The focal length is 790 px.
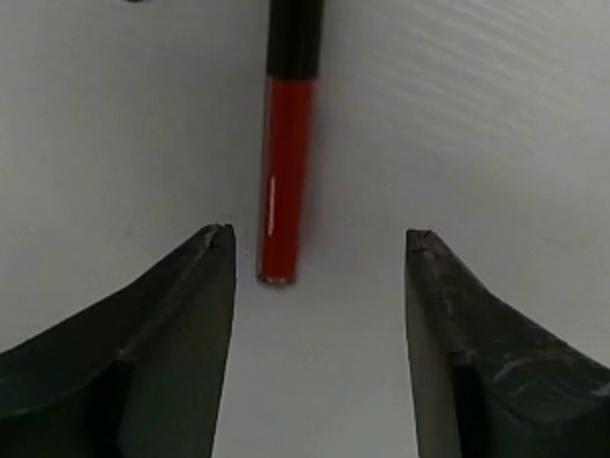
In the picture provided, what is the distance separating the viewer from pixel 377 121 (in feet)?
0.697

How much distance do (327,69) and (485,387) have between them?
143 mm

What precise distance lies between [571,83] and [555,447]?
17.4 centimetres

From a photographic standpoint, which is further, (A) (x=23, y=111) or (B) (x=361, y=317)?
(B) (x=361, y=317)

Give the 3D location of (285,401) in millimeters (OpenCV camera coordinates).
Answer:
(-6, 57, 270)

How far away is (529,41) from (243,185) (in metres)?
0.089

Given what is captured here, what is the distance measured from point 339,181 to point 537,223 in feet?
0.193

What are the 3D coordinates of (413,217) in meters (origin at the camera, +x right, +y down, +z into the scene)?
(0.031, -0.004, 0.228)

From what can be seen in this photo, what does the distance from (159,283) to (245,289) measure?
0.133 m

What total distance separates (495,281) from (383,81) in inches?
2.88

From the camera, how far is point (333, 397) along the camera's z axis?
267 millimetres

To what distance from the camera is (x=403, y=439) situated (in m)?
0.275

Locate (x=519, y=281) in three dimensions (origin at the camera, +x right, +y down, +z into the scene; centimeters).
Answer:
(6.5, 1.6, 23.7)

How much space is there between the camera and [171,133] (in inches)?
8.64

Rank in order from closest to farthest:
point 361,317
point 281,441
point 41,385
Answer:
1. point 41,385
2. point 361,317
3. point 281,441

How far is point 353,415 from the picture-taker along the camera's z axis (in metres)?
0.271

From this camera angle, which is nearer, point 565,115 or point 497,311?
point 497,311

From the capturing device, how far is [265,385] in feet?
0.874

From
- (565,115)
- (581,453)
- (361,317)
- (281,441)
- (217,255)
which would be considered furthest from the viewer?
(281,441)

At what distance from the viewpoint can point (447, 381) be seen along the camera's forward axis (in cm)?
8.2

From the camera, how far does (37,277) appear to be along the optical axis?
0.820 ft

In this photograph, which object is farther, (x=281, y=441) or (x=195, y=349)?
(x=281, y=441)

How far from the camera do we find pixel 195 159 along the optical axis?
22.3 centimetres
